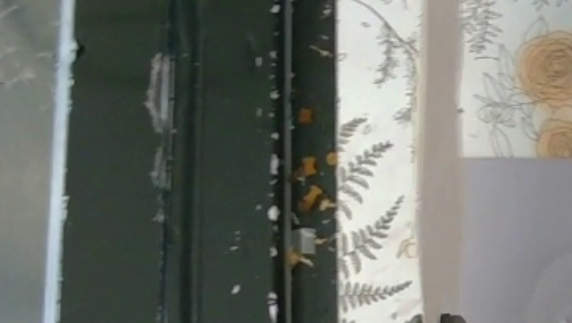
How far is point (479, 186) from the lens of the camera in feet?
1.085

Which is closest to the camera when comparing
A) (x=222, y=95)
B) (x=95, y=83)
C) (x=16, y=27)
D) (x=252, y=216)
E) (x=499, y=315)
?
(x=499, y=315)

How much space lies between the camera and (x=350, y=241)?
345 millimetres

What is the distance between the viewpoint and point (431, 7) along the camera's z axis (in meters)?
0.365

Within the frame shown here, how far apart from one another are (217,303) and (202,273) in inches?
0.72

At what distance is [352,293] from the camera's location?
338 millimetres

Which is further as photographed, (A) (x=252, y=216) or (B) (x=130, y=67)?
(B) (x=130, y=67)

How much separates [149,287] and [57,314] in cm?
5.3

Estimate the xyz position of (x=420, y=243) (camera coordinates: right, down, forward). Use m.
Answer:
(0.067, 0.041, 0.340)

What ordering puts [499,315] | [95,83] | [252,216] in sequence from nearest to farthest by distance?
[499,315]
[252,216]
[95,83]

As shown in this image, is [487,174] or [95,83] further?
[95,83]

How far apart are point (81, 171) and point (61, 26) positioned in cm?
8.9

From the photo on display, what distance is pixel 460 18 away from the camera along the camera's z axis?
360 mm

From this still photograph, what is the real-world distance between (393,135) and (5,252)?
221 mm

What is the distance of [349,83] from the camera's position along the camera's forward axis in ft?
1.212

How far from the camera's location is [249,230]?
365 millimetres

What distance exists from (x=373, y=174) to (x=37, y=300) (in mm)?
192

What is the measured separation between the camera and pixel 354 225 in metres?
0.347

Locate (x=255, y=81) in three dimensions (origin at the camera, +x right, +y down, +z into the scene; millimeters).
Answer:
(-14, -42, 387)

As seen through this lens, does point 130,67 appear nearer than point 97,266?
No

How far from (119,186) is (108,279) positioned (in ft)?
0.165

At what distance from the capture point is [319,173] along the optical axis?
378 millimetres

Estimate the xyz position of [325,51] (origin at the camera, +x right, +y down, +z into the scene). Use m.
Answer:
(0.023, -0.059, 0.386)
